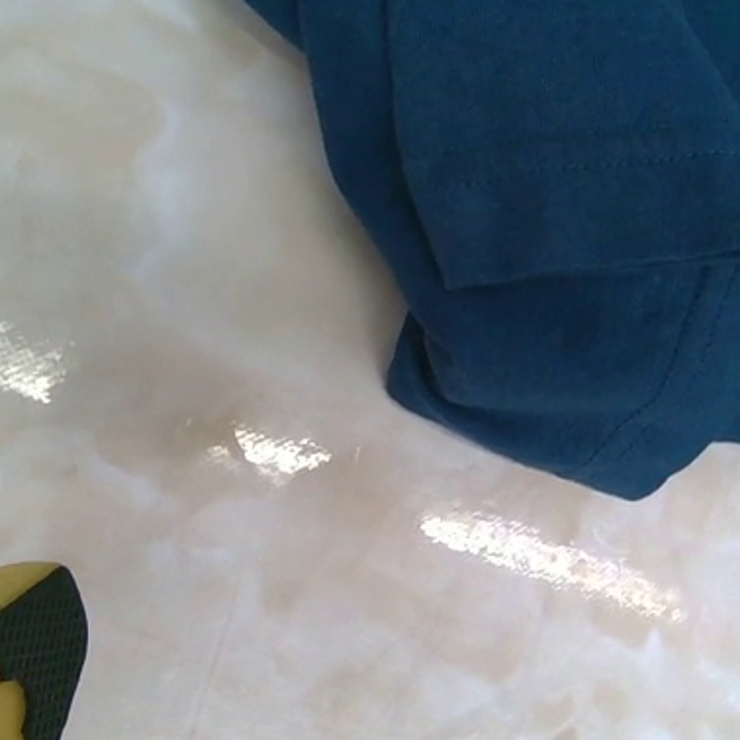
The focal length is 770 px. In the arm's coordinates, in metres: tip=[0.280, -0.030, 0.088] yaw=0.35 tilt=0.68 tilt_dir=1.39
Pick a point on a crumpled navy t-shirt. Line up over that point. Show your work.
Crumpled navy t-shirt: at (613, 145)
Going straight down, the gripper lands at: (310, 527)
Offset right in the picture ≈ 0.043 m
Offset up in the picture ≈ 0.073 m
Picture right, in the arm's axes = (cos(yaw), sin(yaw)) = (cos(0.35), sin(0.35)) = (0.939, 0.343)
Picture up, in the arm's axes = (-sin(yaw), cos(yaw)) = (-0.343, 0.939)
Move = offset right × picture right + offset up × picture up = 0.043 × (0.939, 0.343) + 0.073 × (-0.343, 0.939) = (0.015, 0.083) m
Goal = tip + move = (0.280, -0.030) + (0.015, 0.083) = (0.295, 0.053) m
Length of the move = √(0.015² + 0.083²) = 0.084 m
Lined up already (within 0.02 m)? 0.084 ≥ 0.02, so no
